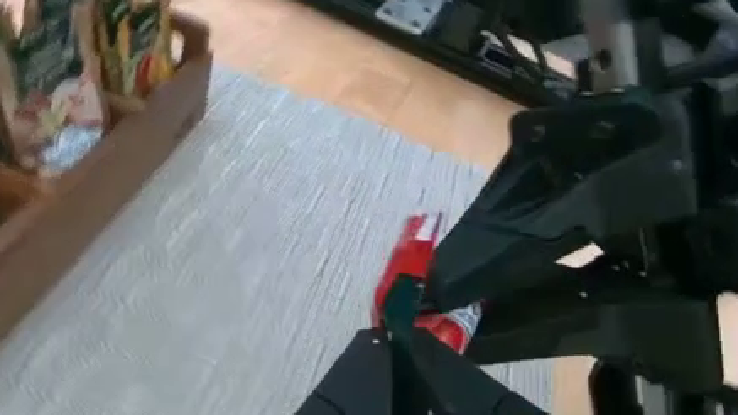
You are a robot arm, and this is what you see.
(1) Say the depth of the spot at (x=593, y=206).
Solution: Around 14.4 centimeters.
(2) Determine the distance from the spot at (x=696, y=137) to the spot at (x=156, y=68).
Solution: Around 29.3 centimeters.
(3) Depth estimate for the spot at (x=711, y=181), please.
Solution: Around 14.8 centimeters.
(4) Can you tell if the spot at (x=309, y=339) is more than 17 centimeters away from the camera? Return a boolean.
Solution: True
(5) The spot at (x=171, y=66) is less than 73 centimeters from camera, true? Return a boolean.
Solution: True
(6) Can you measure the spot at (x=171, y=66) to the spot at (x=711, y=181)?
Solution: Around 30.7 centimeters.
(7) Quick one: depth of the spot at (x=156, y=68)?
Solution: Around 33.3 centimeters.
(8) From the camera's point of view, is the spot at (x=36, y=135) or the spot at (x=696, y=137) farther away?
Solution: The spot at (x=36, y=135).
